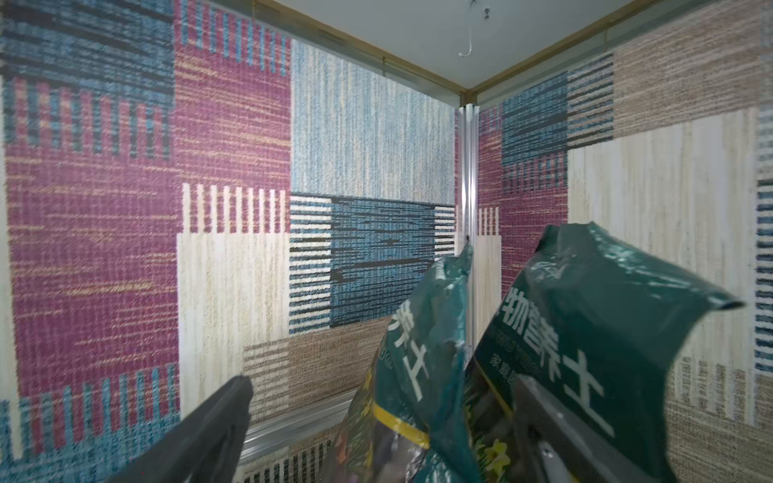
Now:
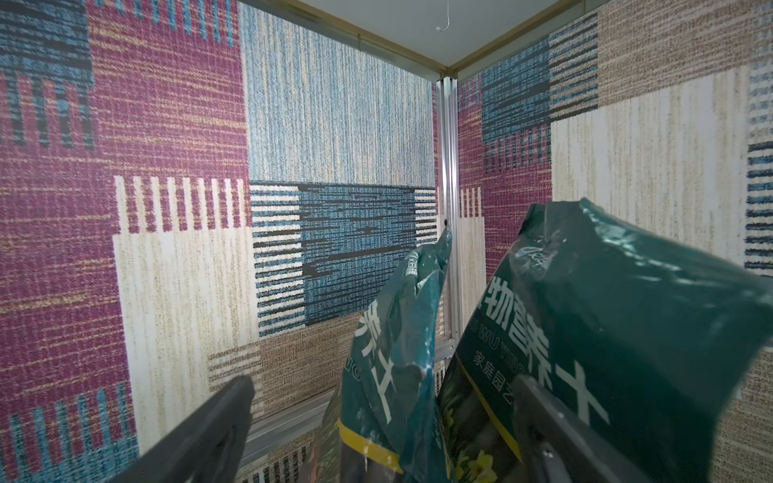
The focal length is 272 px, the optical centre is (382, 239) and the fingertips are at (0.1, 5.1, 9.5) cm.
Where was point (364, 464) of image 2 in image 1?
[394, 441]
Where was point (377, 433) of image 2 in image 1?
[407, 412]
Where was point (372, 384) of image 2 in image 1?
[404, 370]
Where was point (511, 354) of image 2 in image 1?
[525, 355]
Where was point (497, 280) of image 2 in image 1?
[514, 290]
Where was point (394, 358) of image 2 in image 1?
[427, 344]
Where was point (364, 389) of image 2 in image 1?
[396, 375]
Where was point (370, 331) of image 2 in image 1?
[403, 326]
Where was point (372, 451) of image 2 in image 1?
[402, 428]
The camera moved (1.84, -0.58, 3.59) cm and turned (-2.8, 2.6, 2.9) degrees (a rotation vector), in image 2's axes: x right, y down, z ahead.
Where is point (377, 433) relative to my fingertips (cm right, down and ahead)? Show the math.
Match in image 1: (407, 412)
Lens distortion: small
With the camera's turn undone = (407, 412) rotated by (2.8, -2.6, -2.9) degrees = (402, 392)
Shift in y = 392 − 433 = -41 px
Pixels from centre = 392 − 239 = 153 px
Depth = (focal length × move down − pixels from centre × move ahead) ÷ shift = (272 × (-0.58) − 153 × 3.59) ÷ (-41) = (-157.76 − 549.27) ÷ (-41) = -707.03 ÷ (-41) = 17.2 cm
Right of the camera ≈ -0.3 cm
Down from the camera ≈ 11.5 cm
Offset = (right, down, depth) − fingertips = (-0.3, 11.5, 17.2) − (0.1, 5.1, 9.5) = (-0.4, 6.4, 7.7) cm
Is that point where the fingertips would close? no
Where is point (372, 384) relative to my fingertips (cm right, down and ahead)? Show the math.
Match in image 1: (404, 370)
Lens distortion: small
With the camera's turn undone = (404, 370) rotated by (2.8, -2.6, -2.9) degrees = (397, 353)
Shift in y = 353 − 384 = -31 px
Pixels from centre = 353 − 239 = 114 px
Depth = (focal length × move down − pixels from centre × move ahead) ÷ shift = (272 × (-0.58) − 114 × 3.59) ÷ (-31) = (-157.76 − 409.26) ÷ (-31) = -567.02 ÷ (-31) = 18.3 cm
Right of the camera ≈ -0.6 cm
Down from the camera ≈ 9.1 cm
Offset = (right, down, depth) − fingertips = (-0.6, 9.1, 18.3) − (0.1, 5.1, 9.5) = (-0.7, 4.0, 8.8) cm
Is that point where the fingertips would close? no
